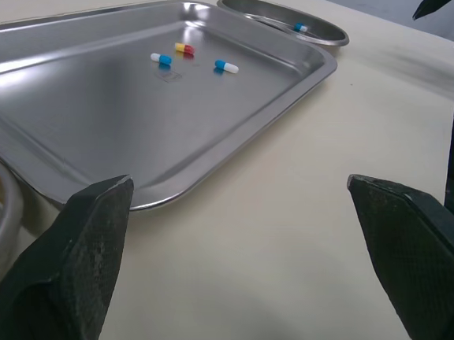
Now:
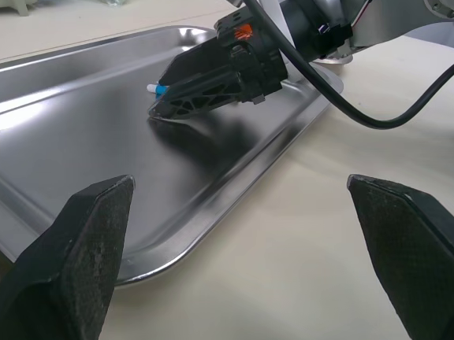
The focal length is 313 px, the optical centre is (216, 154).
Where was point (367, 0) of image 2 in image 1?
moved
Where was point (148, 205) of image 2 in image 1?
[150, 156]
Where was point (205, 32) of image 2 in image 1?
[208, 8]
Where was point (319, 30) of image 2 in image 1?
moved
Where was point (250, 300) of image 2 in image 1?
[238, 237]
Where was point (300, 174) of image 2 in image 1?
[291, 140]
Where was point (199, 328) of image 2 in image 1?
[193, 255]
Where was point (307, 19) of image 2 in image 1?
moved
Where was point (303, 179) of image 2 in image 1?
[293, 144]
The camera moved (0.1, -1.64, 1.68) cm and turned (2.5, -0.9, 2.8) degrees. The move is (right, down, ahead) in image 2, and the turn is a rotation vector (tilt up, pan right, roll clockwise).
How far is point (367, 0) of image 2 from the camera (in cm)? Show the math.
Same point in image 1: it moved, so can't triangulate
Estimated depth: about 20.0 cm
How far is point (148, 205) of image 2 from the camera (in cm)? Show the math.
Same point in image 1: (150, 156)
Lens distortion: small
Corrected for the turn = (150, 156) rotated by (-2.5, 0.9, -2.8) degrees = (156, 173)
Parallax in y = 173 - 205 = -32 px
Pixels from centre = 173 - 154 = 19 px
Depth = (focal length * move down - pixels from centre * move ahead) / parallax = (313 * (-1.64) - 19 * 1.68) / (-32) = (-513.32 - 31.92) / (-32) = -545.24 / (-32) = 17.0 cm
